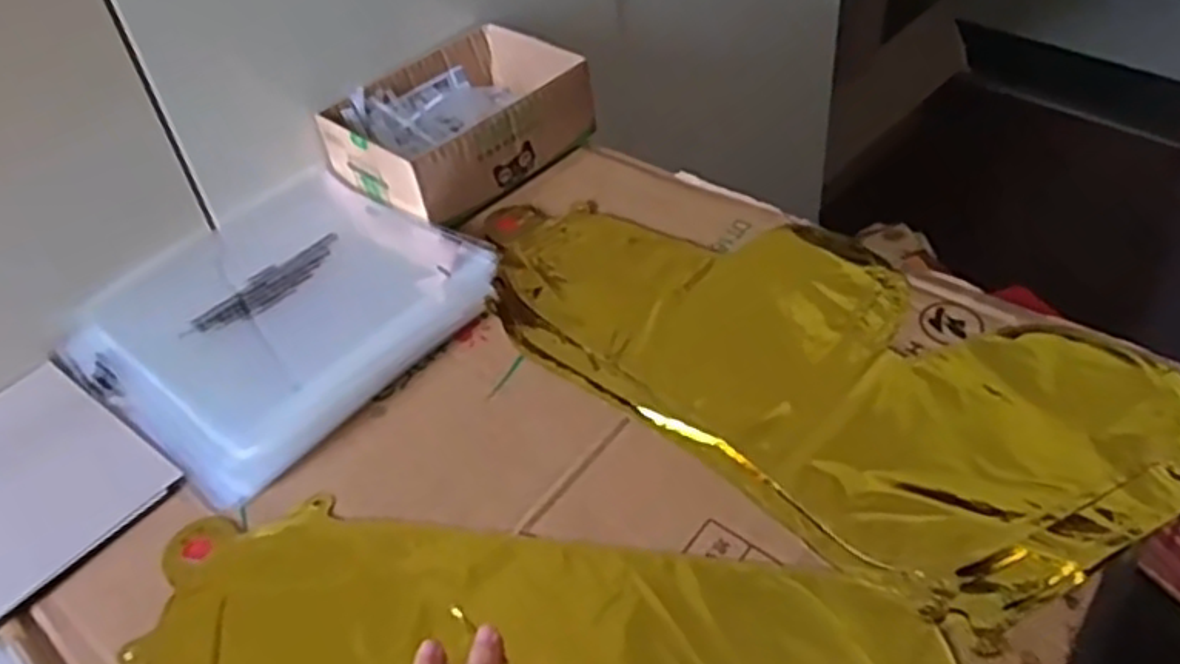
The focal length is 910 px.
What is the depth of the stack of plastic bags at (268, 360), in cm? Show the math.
Endpoints: (192, 484), (483, 246)
Actual size ≈ 25.6 cm
Apparent size = sqrt((483 - 192)^2 + (484 - 246)^2) = 376 px
Distance from the camera = focal length * actual size / apparent size = 910 * 25.6 / 376 = 62.0 cm
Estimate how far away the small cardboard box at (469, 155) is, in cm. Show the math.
Endpoints: (351, 188), (582, 57)
Actual size ≈ 21.4 cm
Apparent size = sqrt((582 - 351)^2 + (188 - 57)^2) = 266 px
Distance from the camera = focal length * actual size / apparent size = 910 * 21.4 / 266 = 73.2 cm
